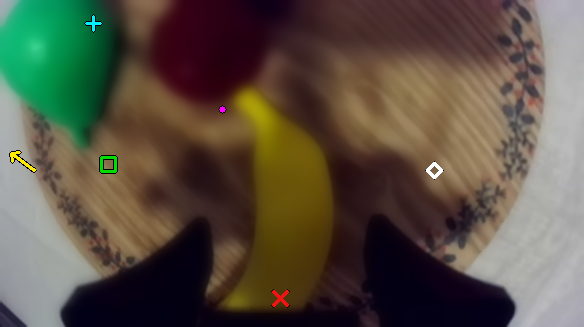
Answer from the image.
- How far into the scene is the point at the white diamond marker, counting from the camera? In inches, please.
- 5.9 inches
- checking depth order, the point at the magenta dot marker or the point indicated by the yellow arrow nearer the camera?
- the point at the magenta dot marker
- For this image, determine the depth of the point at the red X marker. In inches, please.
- 5.5 inches
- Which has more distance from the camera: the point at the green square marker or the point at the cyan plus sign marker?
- the point at the green square marker
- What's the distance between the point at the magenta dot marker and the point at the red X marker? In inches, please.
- 3.6 inches
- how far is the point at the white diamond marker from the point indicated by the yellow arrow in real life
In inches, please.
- 11.2 inches
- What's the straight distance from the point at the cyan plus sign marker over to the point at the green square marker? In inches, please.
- 3.3 inches
